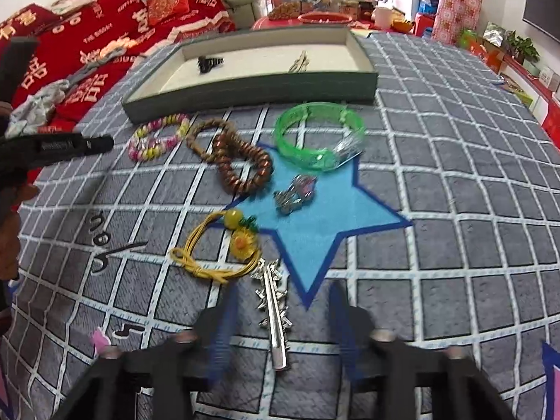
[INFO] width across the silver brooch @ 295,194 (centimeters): 1.7
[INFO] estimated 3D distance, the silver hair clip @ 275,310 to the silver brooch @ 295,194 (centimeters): 7.5
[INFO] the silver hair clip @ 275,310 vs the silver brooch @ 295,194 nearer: silver hair clip
